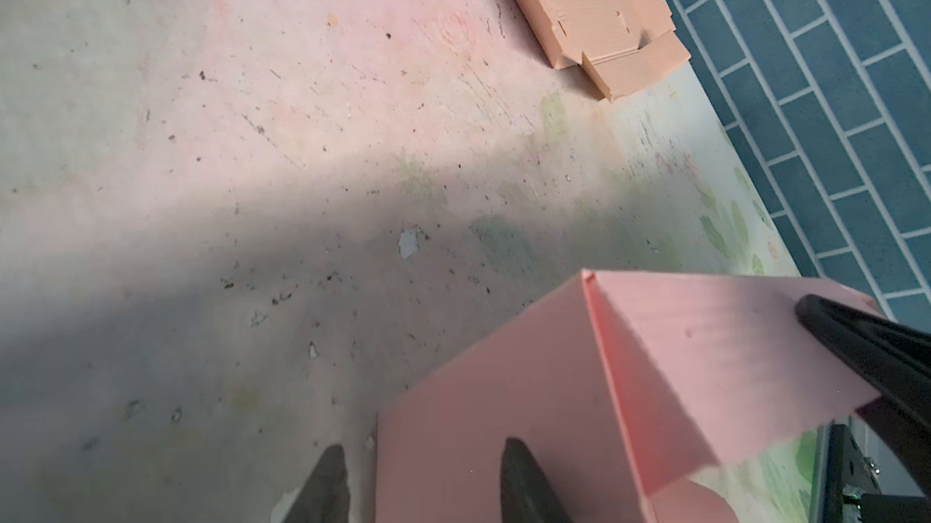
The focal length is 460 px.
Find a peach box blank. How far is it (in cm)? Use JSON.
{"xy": [651, 375], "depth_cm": 9.0}
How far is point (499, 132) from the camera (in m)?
0.273
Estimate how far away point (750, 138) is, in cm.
61.5
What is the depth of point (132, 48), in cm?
15.8
